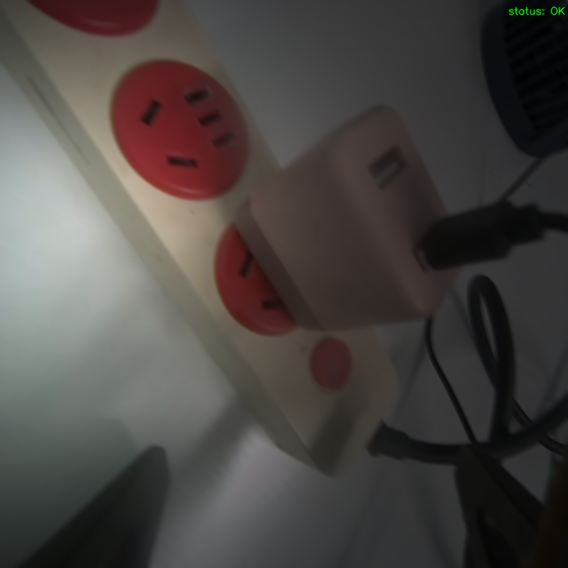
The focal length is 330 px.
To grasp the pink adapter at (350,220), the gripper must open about 4.8 centimeters.
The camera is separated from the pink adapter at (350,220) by 6.5 centimeters.
